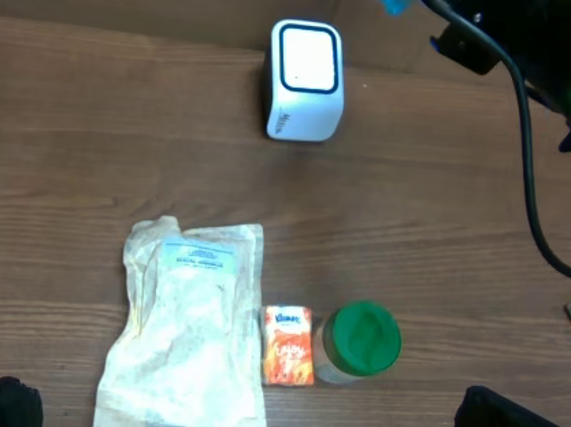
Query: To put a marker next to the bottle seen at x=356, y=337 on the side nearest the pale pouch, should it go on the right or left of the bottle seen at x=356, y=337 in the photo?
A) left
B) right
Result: A)
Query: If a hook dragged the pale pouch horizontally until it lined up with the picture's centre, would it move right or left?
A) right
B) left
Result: A)
